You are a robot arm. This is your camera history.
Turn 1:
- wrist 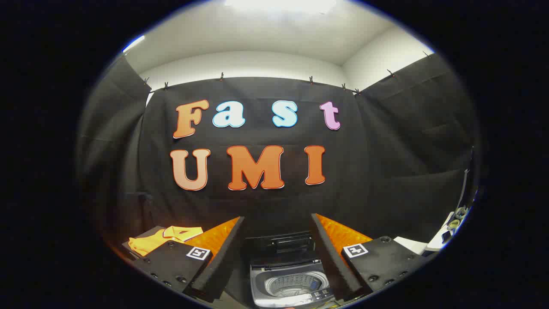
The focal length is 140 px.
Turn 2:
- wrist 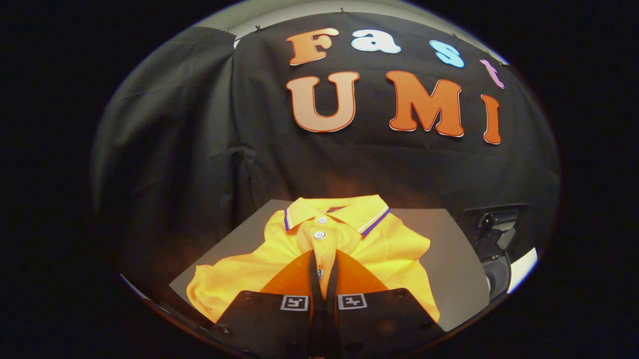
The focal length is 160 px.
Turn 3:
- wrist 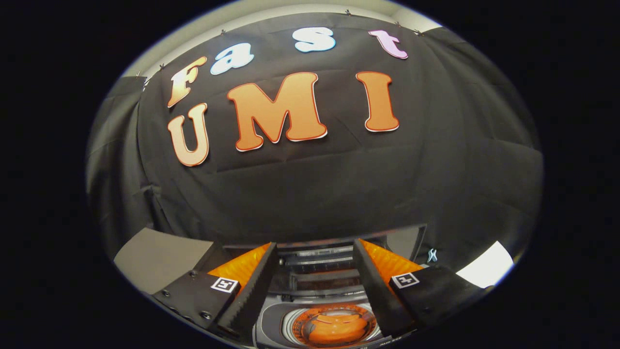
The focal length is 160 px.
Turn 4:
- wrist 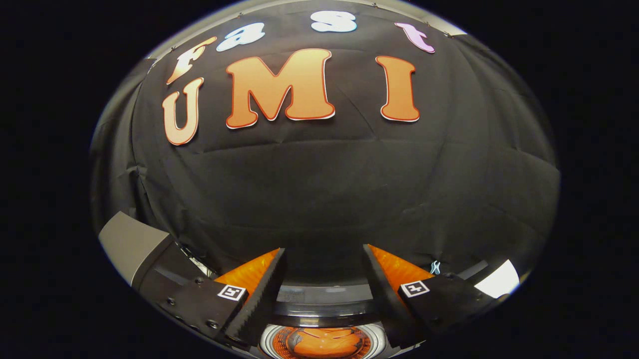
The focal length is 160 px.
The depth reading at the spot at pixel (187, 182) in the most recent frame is 55.5cm.
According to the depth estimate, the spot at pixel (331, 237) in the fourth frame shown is 68.1cm from the camera.
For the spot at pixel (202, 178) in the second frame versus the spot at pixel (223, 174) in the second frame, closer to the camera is the spot at pixel (202, 178) in the second frame.
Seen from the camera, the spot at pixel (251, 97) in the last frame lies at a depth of 44.0cm.
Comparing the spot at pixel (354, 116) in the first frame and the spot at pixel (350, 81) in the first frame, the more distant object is the spot at pixel (350, 81) in the first frame.
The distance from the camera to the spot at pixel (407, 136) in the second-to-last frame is 60.7cm.
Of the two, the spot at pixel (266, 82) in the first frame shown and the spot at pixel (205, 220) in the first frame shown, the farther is the spot at pixel (266, 82) in the first frame shown.
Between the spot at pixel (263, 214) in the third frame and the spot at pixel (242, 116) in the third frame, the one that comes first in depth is the spot at pixel (242, 116) in the third frame.
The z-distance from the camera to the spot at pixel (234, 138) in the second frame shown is 69.6cm.
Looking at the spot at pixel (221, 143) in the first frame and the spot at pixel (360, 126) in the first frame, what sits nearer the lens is the spot at pixel (221, 143) in the first frame.
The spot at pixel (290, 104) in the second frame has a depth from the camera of 64.3cm.
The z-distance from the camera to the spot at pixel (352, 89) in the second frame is 55.2cm.
